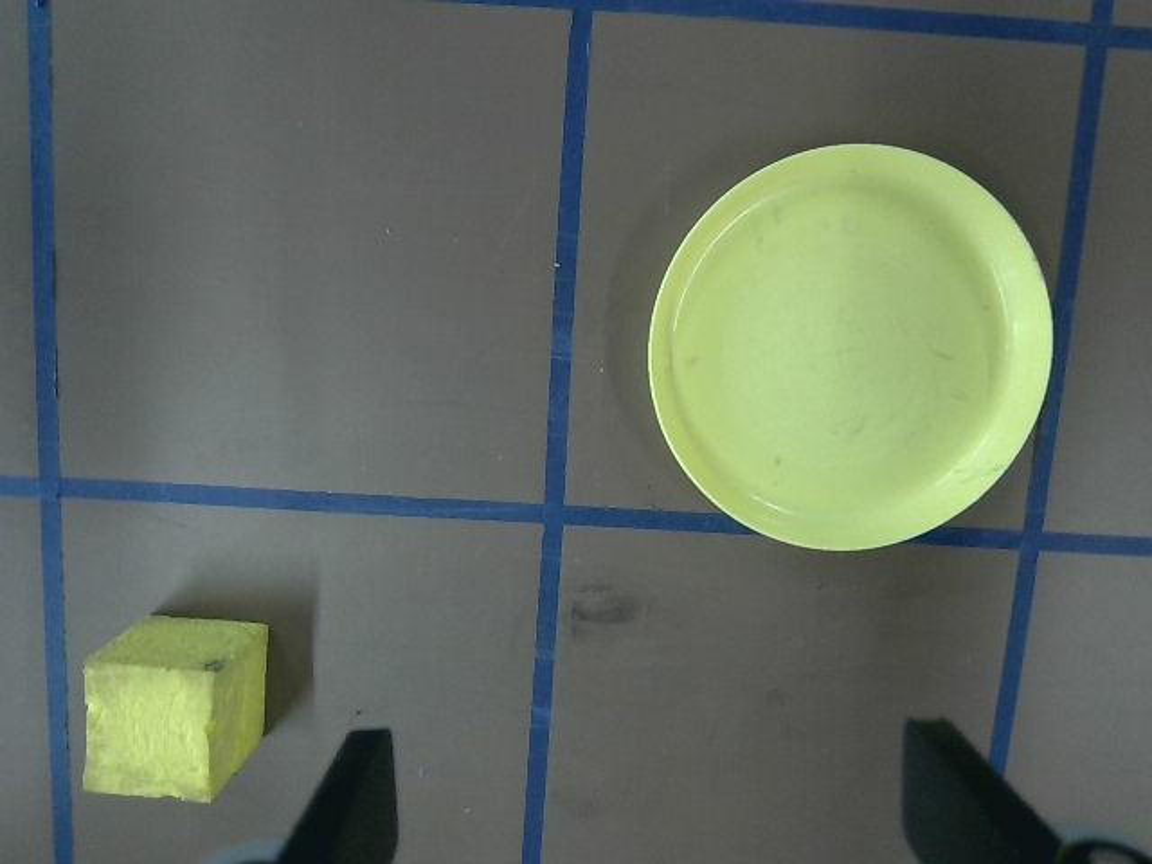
### For a 5 centimetres opening, is the block narrow enough? Return JSON.
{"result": false}

### Estimate depth: the yellow plate. Give it in cm. No need to be exact. Return JSON.
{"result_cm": 39}

### The yellow plate — how wide is it in reality (cm)? No need to be exact. Return JSON.
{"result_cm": 19}

